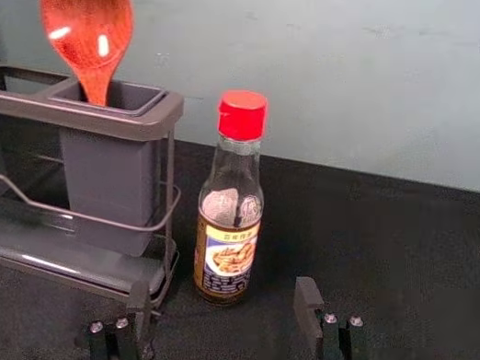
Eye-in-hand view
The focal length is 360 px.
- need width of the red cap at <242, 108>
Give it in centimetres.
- roughly 2.7 cm
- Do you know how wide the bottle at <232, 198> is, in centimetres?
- roughly 4.3 cm
